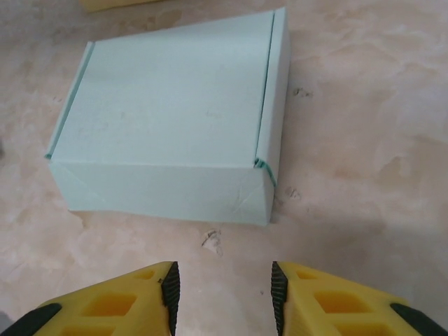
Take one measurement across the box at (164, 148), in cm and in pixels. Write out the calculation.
Physical size: about 12.8 cm
Edge pixels: (159, 216), (174, 28)
Size in pixels = sqrt((174 - 159)^2 + (216 - 28)^2) = 189 px
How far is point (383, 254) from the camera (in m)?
0.137
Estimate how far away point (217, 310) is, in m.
0.153
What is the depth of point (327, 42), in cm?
19.4
